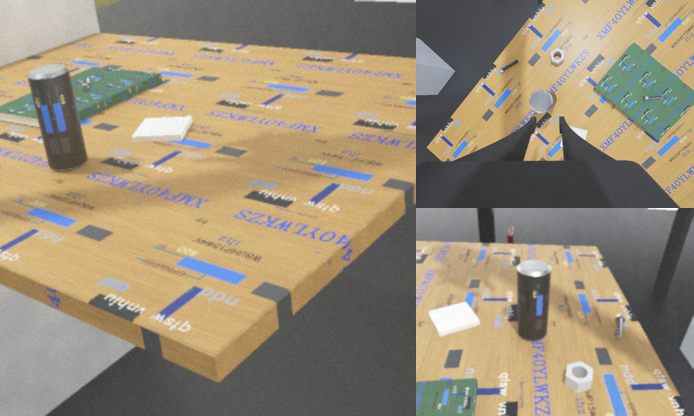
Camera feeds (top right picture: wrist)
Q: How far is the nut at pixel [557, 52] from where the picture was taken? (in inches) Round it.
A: Somewhere near 15 in.
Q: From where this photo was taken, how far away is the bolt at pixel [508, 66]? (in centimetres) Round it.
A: 39 cm or so.
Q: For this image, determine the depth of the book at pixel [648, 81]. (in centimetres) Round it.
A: 36 cm or so.
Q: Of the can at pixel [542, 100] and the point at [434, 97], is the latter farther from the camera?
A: Yes
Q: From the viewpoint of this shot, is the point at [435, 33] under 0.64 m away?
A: No
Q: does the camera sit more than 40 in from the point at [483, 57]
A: Yes
